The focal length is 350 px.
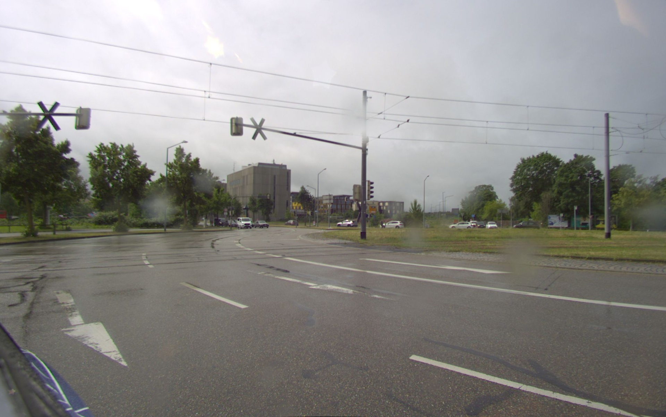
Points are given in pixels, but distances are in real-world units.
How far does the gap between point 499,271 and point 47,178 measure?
32.0 metres

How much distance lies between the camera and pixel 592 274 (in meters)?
8.77

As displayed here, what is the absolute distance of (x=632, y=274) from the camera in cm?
873

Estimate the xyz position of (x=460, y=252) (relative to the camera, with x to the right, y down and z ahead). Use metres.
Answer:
(5.25, 1.73, 13.71)

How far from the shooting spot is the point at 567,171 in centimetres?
7317

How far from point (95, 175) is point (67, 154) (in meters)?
8.57

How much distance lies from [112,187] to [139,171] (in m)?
3.94

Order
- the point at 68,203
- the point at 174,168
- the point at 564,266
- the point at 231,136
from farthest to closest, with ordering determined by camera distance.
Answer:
the point at 174,168 > the point at 68,203 > the point at 231,136 > the point at 564,266

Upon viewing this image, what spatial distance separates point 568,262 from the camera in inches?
413

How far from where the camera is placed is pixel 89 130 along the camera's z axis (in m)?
15.4

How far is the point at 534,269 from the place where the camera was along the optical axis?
983 cm

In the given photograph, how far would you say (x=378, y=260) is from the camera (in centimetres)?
1192

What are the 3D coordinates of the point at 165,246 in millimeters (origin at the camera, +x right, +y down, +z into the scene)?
(-8781, 2071, 18747)

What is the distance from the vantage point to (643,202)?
56.0 m

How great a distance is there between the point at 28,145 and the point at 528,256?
31216 mm

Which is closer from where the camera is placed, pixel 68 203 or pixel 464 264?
pixel 464 264

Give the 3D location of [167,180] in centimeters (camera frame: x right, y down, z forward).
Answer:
(-2005, -323, 4320)

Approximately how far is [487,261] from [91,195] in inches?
1662

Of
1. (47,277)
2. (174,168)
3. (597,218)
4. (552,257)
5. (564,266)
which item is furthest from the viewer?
(597,218)

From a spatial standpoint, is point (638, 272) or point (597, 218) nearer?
point (638, 272)

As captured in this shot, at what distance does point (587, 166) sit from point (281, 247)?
7734cm

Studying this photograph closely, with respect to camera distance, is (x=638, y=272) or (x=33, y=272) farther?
(x=33, y=272)

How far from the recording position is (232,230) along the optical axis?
2432 inches
